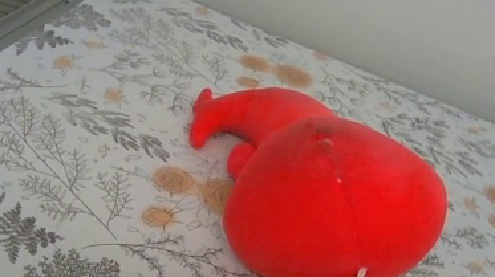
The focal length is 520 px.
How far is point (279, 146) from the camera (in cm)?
30.4
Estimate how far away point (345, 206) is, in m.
0.269
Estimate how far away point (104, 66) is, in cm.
45.5
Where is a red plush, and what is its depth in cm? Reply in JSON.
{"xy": [333, 200], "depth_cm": 27.0}
